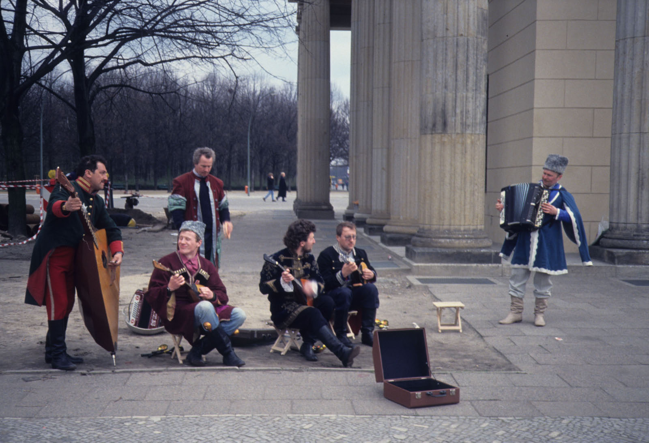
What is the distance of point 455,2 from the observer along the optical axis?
11039mm

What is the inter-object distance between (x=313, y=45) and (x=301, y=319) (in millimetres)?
21366

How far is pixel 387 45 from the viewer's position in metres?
17.2

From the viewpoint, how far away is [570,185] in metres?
13.1

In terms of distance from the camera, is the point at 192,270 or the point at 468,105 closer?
the point at 192,270

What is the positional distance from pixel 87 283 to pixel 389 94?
12868mm

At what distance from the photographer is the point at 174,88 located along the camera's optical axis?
24875mm

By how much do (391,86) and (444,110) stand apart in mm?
5033

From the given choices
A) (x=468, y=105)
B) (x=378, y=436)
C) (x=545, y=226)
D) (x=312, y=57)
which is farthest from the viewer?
(x=312, y=57)

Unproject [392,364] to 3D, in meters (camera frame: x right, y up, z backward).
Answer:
(0.51, -1.09, -5.18)

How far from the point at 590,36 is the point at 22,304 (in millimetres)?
10870

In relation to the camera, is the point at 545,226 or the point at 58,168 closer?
the point at 58,168

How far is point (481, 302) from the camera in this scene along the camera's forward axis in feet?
29.1

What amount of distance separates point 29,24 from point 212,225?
10803 millimetres

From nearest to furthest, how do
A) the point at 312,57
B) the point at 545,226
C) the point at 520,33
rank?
the point at 545,226 → the point at 520,33 → the point at 312,57

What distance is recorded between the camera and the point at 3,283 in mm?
10055

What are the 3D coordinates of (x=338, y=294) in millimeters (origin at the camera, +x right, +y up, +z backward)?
(135, -679, -6387)

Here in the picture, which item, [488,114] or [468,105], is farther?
[488,114]

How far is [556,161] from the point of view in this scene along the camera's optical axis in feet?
24.5

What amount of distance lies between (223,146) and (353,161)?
47102 millimetres

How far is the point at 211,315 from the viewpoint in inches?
220

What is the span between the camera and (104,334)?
5.63 metres

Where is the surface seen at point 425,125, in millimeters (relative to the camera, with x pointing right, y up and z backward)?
(1674, 1597, -11344)
